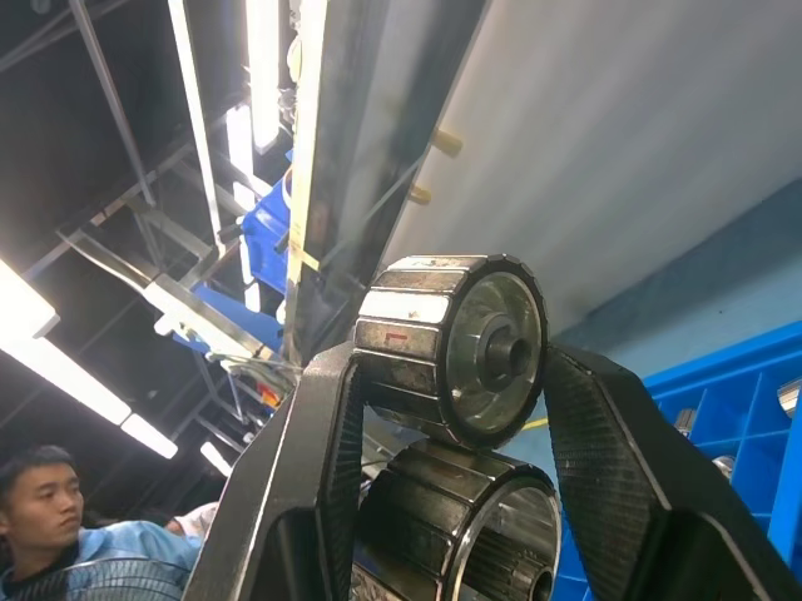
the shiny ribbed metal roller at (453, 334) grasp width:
3.8 centimetres
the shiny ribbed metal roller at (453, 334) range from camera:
8.6 centimetres
